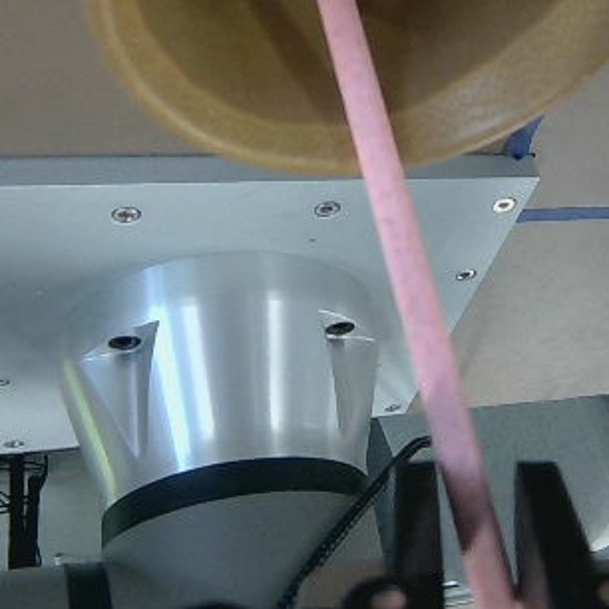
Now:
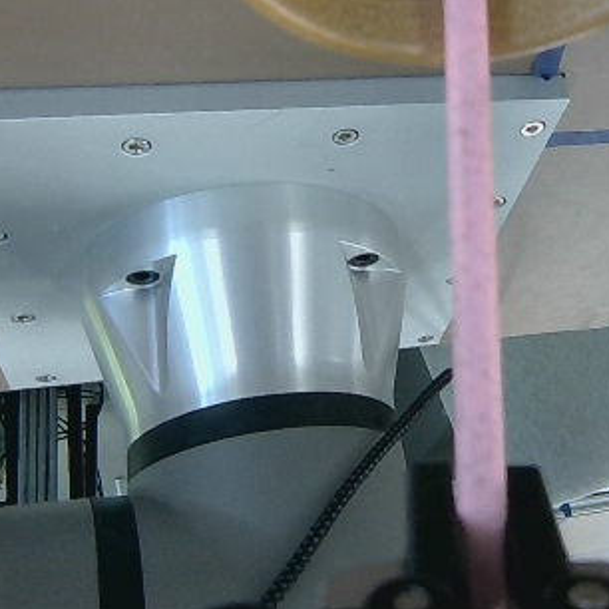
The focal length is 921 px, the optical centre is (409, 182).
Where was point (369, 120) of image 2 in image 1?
[349, 194]
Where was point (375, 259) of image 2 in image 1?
[350, 328]
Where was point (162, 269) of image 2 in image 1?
[143, 335]
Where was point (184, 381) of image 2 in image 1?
[162, 445]
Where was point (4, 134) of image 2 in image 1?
out of view
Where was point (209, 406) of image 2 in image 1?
[186, 471]
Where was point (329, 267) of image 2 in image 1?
[306, 335]
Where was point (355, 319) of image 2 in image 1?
[329, 386]
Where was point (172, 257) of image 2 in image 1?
[154, 323]
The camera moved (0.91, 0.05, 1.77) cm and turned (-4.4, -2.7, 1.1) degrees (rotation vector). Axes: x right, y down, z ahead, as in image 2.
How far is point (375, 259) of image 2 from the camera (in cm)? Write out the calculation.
Match in image 1: (350, 328)
Lens distortion: small
Without the rotation = (350, 328) rotated by (4.4, 2.7, -1.1) degrees = (396, 257)
Disparity in x = 396 - 375 = 21 px
Pixels from centre = 396 - 409 = -13 px
Depth = (focal length * move right - pixels from centre * move ahead) / disparity = (921 * 0.91 - (-13) * 1.77) / 21 = (838.11 - (-23.01)) / 21 = 861.12 / 21 = 41.0 cm
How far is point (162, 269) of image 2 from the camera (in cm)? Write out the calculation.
Match in image 1: (143, 335)
Lens distortion: small
Without the rotation = (143, 335) rotated by (4.4, 2.7, -1.1) degrees = (194, 266)
Disparity in x = 194 - 162 = 32 px
Pixels from centre = 194 - 409 = -215 px
Depth = (focal length * move right - pixels from centre * move ahead) / disparity = (921 * 0.91 - (-215) * 1.77) / 32 = (838.11 - (-380.55)) / 32 = 1218.66 / 32 = 38.1 cm
